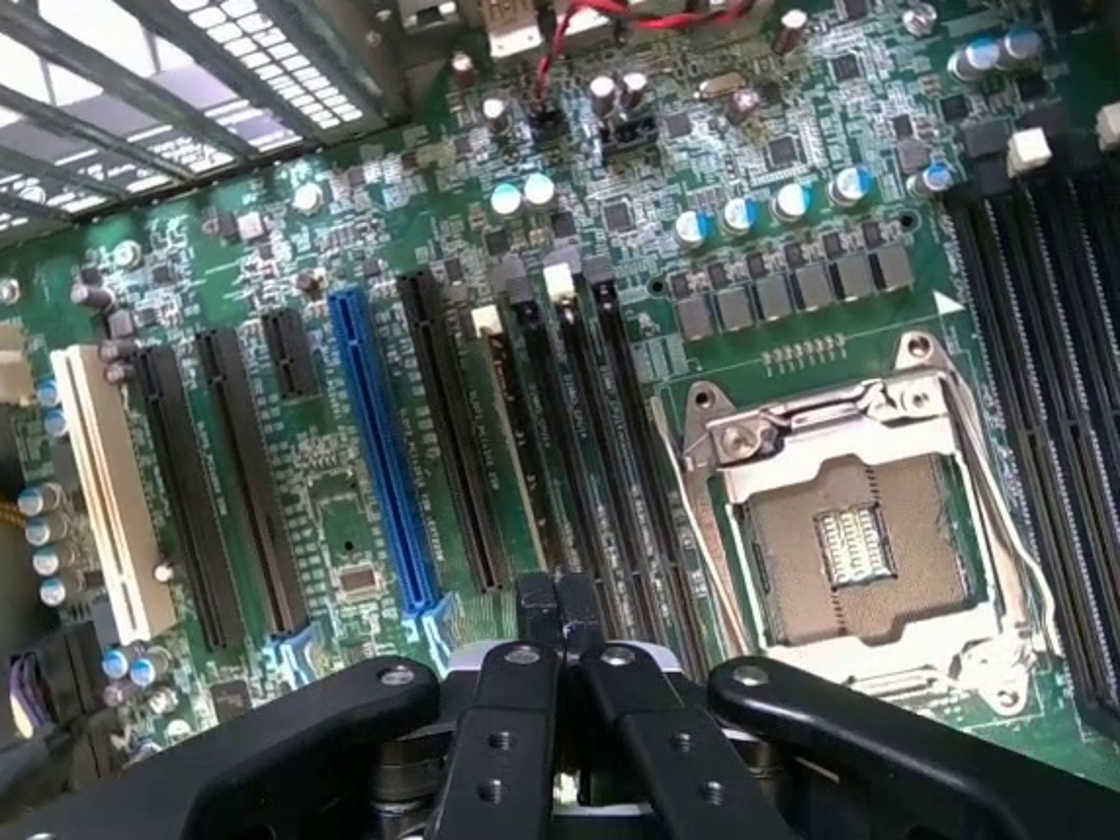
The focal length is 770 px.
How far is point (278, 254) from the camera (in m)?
0.223
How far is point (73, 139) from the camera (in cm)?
17.8
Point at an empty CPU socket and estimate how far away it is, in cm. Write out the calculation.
Position in the image: (847, 536)
Opposite edges: (820, 392), (898, 674)
Size in the image = √((898 − 820)² + (674 − 392)²) = 293 px
Actual size ≈ 7.7 cm
Depth = focal length × actual size / size in the image = 770 × 7.7 / 293 = 20.2 cm
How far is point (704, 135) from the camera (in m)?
0.206
